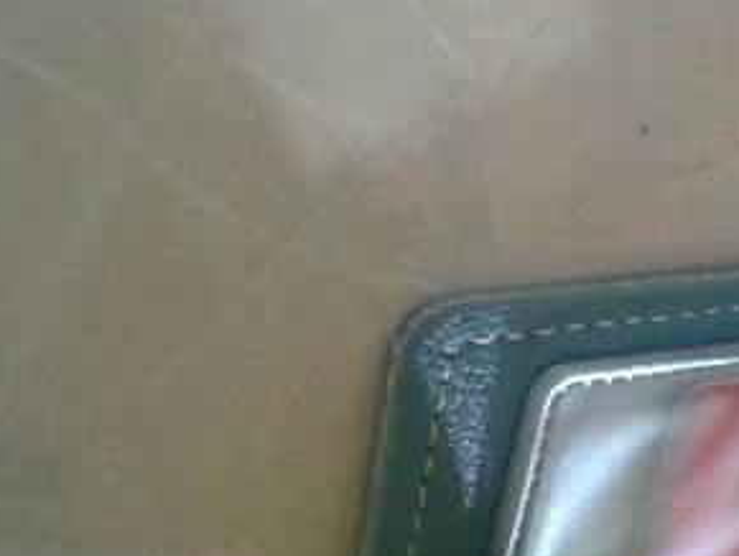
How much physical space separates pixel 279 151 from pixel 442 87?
0.040 ft

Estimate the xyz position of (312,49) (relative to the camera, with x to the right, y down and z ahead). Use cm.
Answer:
(-0.3, -1.4, 6.3)

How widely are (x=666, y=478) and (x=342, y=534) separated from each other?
0.098 feet

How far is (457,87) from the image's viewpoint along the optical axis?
0.227 feet

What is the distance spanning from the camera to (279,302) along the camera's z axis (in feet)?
0.232

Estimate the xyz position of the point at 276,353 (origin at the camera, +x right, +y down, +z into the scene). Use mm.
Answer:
(-6, 5, 73)

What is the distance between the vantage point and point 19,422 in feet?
0.218

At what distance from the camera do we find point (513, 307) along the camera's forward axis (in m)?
0.078

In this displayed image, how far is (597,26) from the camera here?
0.236 ft

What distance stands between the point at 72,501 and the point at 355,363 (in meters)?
0.022

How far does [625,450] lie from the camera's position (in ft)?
0.283

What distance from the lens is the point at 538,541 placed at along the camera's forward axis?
0.087 meters

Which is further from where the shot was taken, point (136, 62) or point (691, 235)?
point (691, 235)

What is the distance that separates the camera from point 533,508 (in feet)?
0.279

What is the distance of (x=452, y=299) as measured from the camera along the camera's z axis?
77 mm

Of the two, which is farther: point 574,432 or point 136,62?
point 574,432

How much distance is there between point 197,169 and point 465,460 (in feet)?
0.109

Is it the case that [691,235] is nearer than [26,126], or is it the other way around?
[26,126]

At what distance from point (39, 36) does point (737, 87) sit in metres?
0.054

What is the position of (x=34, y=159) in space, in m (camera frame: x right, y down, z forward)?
(-0.019, -0.007, 0.059)
